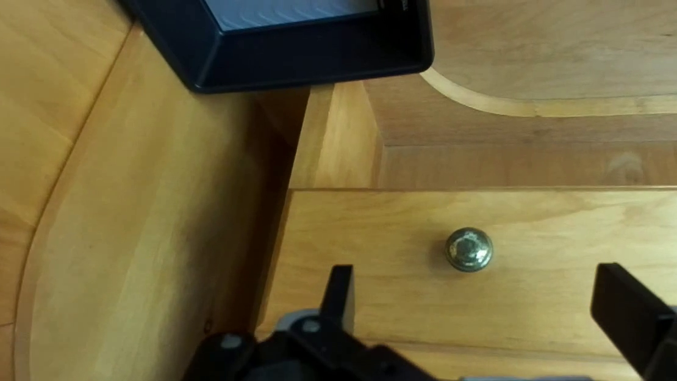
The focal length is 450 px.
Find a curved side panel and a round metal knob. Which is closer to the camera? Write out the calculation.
Curved side panel: pixel (122, 275), depth ~ 26.2 cm
Round metal knob: pixel (469, 249), depth ~ 20.6 cm
Comparison: 20.6 < 26.2
Closer to the camera: round metal knob
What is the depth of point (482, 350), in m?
0.197
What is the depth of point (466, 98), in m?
0.381
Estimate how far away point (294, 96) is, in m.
0.387
